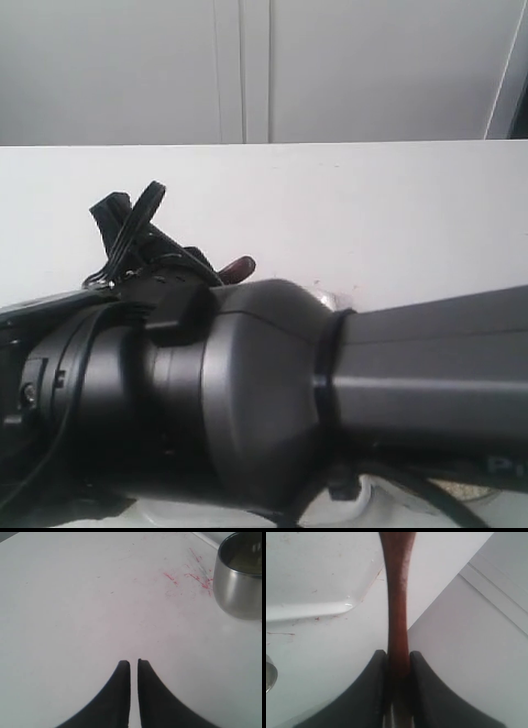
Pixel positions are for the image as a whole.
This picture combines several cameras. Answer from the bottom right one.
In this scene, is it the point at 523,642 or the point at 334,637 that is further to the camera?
the point at 523,642

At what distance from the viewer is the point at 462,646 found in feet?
3.462

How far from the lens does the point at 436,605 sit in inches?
44.09

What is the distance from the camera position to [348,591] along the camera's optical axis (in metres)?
0.323

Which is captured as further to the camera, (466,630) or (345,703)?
(466,630)

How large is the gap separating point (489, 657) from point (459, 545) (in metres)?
0.681

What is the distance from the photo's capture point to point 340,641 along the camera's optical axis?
1.419 feet

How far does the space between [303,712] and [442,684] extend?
617 mm

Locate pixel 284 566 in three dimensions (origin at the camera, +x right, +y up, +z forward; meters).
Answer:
(-0.121, 0.069, 0.222)

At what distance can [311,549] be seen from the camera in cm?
22.8

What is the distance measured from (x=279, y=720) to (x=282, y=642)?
1.049 ft

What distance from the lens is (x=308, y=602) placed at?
0.286 meters

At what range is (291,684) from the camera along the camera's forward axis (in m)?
0.430

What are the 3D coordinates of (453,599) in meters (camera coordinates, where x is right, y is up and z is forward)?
(0.292, 0.159, 1.068)

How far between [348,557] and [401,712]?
0.745ft

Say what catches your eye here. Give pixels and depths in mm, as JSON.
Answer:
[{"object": "spoon", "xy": [397, 604], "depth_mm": 99}]

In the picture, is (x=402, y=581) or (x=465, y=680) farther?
(x=465, y=680)

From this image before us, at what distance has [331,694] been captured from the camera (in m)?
0.639
